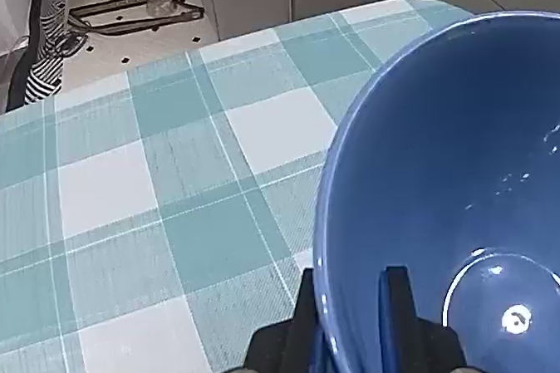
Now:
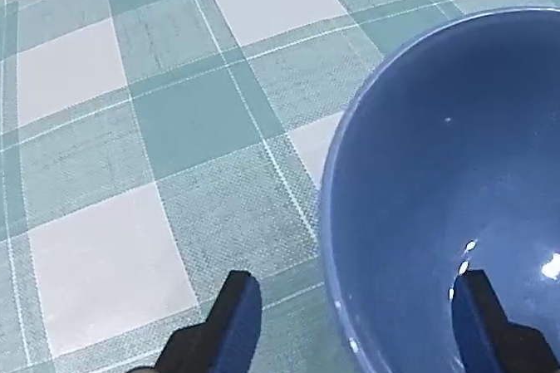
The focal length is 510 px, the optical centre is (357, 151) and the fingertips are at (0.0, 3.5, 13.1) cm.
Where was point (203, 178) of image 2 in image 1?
[224, 293]
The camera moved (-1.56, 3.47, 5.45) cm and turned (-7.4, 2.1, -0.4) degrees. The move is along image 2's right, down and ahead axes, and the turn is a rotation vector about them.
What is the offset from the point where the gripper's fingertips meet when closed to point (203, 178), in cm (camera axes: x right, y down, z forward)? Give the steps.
Same point in image 1: (224, 293)
Lens distortion: too large to triangulate
Estimated depth ≈ 25.0 cm
Right of the camera ≈ -7.8 cm
Down from the camera ≈ 1.4 cm
From the fingertips = (right, down, depth) - fingertips = (-7.8, 1.4, 25.0) - (0.0, 3.5, 13.1) = (-7.8, -2.1, 11.9) cm
Between the fingers? no
